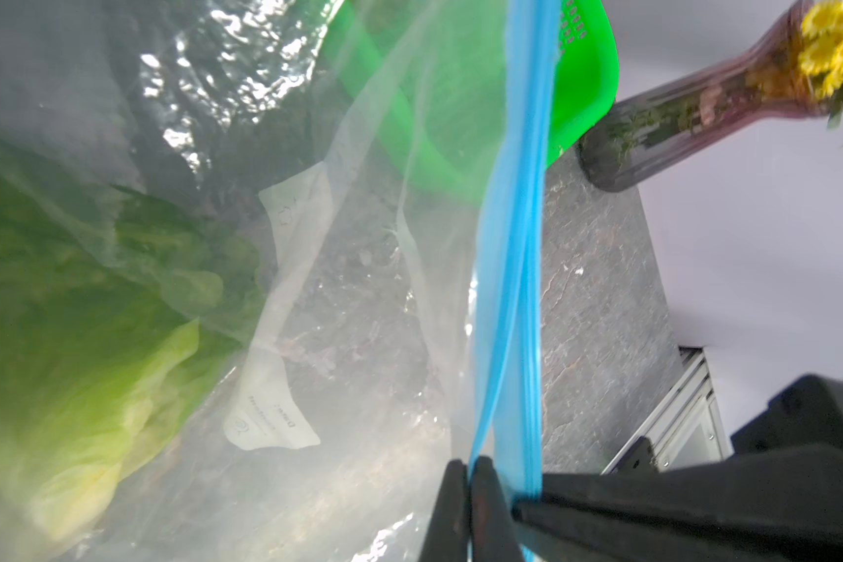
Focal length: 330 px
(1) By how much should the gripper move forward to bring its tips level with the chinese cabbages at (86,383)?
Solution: Something like 8.0 centimetres.
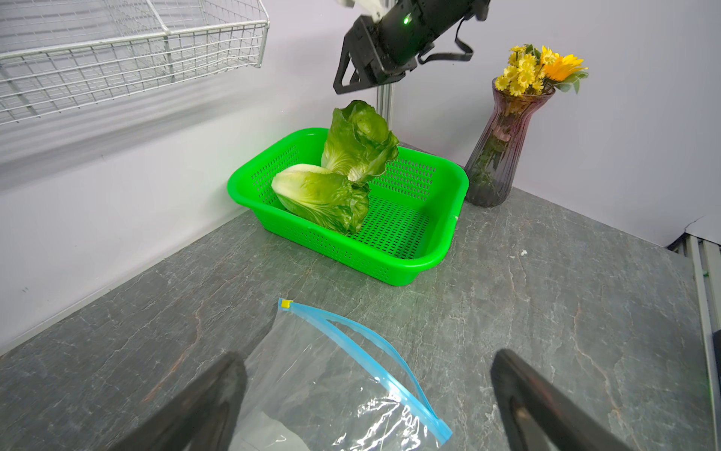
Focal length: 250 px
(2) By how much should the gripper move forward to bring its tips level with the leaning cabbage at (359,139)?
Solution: Something like 36.5 centimetres.
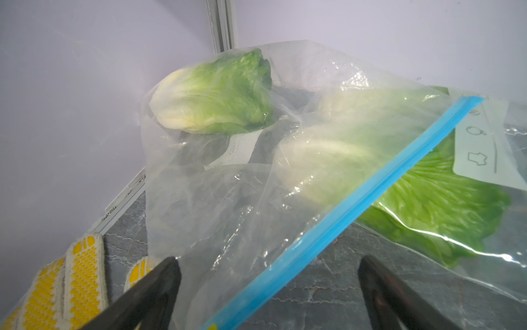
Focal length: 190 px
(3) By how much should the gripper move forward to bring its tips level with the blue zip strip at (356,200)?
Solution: Something like 2.6 centimetres.
